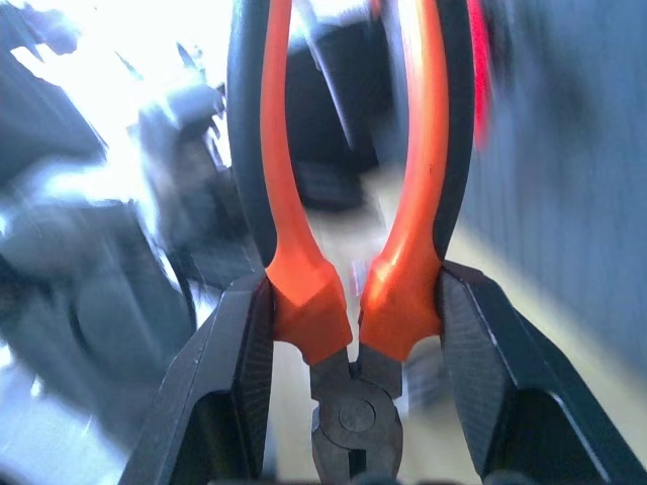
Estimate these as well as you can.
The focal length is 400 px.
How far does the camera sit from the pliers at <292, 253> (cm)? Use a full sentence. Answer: The depth of the pliers at <292, 253> is 8.3 centimeters.
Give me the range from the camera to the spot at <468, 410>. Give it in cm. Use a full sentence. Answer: The distance between the lens and the spot at <468, 410> is 7.6 centimeters.
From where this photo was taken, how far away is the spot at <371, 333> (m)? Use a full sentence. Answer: Looking through the camera, the spot at <371, 333> is about 0.090 meters away.
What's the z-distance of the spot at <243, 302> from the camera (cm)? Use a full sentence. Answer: Seen from the camera, the spot at <243, 302> lies at a depth of 7.9 centimeters.
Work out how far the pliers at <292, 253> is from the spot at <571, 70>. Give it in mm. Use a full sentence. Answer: Measured point to point, the pliers at <292, 253> and the spot at <571, 70> are 243 millimeters apart.
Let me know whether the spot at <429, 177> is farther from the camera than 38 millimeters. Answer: Yes
